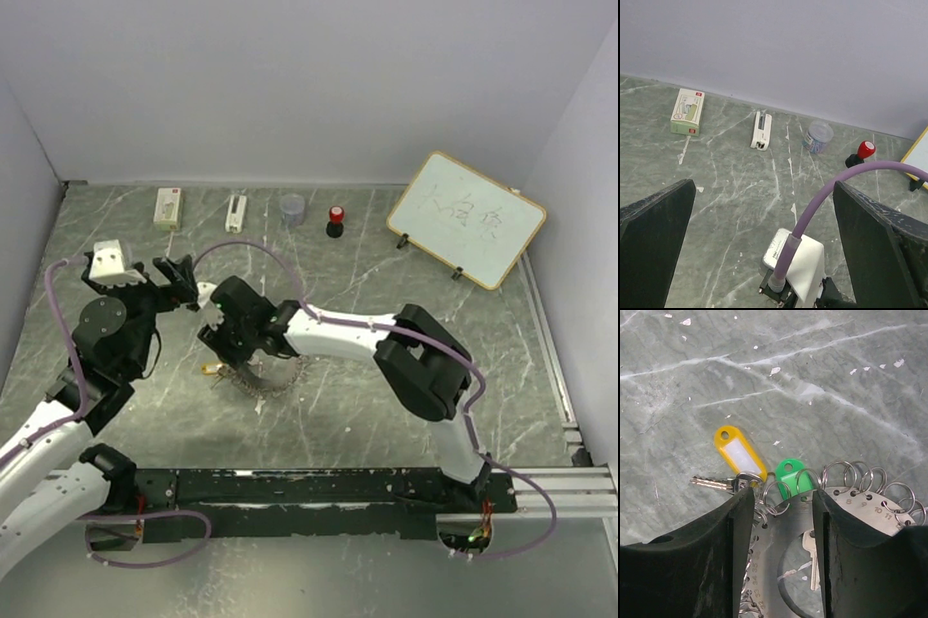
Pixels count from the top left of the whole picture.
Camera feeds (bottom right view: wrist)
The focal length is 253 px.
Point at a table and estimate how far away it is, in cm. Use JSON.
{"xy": [871, 387], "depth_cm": 17.0}
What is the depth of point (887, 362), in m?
0.167
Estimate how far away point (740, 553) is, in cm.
10.8
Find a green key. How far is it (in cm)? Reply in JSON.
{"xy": [789, 475], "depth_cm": 17.8}
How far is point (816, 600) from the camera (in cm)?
19.5
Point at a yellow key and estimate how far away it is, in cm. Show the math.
Location: (739, 452)
Edge pixels: (719, 428), (754, 474)
Apparent span = sqrt((754 - 719)**2 + (474 - 428)**2) = 58 px
Real span ~ 4.0 cm
Distance from the camera = focal length * real span / apparent span = 253 * 4.0 / 58 = 17.4 cm
